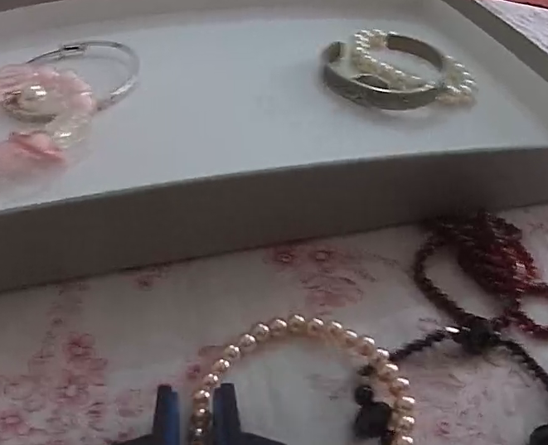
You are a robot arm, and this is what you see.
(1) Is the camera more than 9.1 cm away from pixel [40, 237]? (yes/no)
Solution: yes
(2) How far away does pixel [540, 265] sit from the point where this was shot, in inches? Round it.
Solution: 7 in
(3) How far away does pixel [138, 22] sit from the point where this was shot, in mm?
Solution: 278 mm
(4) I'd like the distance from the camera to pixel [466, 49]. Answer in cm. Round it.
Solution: 30 cm
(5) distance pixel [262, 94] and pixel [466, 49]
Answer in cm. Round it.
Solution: 16 cm
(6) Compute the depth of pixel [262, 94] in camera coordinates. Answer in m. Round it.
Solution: 0.23 m
